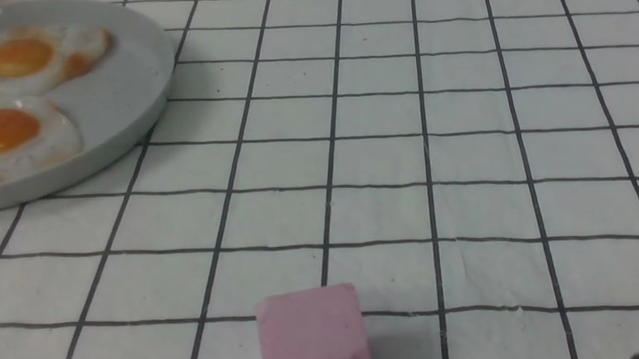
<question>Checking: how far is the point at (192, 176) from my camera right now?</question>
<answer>About 0.372 m.</answer>
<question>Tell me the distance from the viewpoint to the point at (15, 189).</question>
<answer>Looks like 0.354 m.</answer>
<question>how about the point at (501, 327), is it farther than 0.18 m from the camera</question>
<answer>Yes.</answer>
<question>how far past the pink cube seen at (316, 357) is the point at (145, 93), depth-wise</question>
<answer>That's about 0.193 m.</answer>
